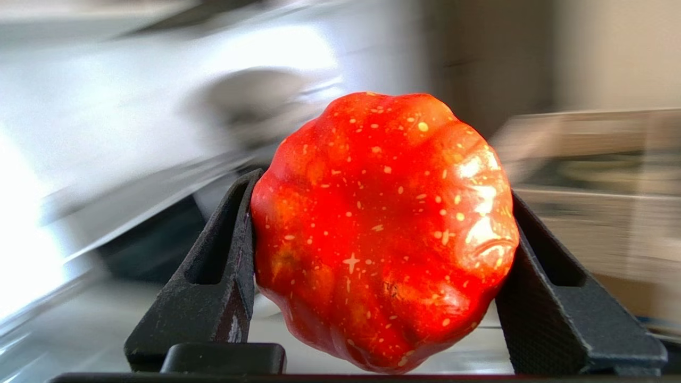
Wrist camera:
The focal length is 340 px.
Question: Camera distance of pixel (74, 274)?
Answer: About 21.7 in.

